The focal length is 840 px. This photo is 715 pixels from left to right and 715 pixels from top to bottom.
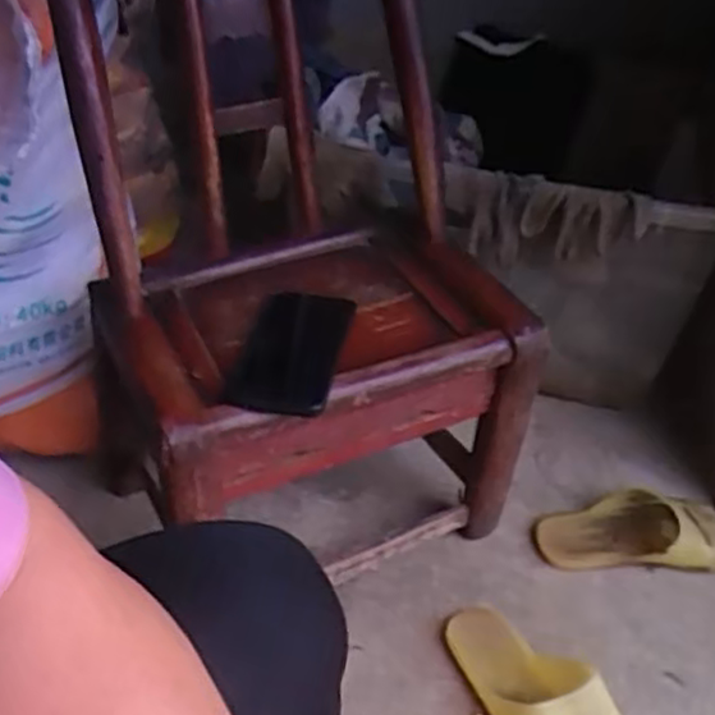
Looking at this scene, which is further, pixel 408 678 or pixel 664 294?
pixel 664 294

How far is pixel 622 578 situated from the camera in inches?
36.17

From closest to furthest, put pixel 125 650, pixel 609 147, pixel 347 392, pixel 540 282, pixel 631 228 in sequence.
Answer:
pixel 125 650
pixel 347 392
pixel 631 228
pixel 540 282
pixel 609 147

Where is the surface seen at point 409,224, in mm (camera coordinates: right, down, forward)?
(53, -136, 857)

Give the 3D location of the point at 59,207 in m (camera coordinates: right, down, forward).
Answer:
(-0.288, -0.145, 0.790)

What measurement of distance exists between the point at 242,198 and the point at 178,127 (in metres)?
0.277

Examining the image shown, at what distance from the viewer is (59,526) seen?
31.3cm

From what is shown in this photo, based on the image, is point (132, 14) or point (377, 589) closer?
point (377, 589)

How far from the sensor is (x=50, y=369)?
34.43 inches

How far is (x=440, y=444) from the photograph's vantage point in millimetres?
937

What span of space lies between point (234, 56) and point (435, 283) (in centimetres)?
28.2

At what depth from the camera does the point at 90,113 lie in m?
0.670

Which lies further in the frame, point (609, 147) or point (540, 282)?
point (609, 147)

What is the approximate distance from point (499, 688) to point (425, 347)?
32.5 cm

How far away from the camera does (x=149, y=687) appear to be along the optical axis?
28.9 centimetres

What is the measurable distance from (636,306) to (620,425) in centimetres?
17.6

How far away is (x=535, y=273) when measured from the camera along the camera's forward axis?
98.5 cm

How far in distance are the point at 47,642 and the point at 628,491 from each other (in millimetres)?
813

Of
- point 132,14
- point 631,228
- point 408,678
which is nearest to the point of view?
point 408,678

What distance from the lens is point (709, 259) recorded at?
0.935 m

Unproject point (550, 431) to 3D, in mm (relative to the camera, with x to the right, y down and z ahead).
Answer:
(241, 93, 1075)

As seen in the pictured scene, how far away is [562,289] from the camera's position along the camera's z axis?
99.4cm

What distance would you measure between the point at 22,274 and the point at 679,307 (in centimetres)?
71.5
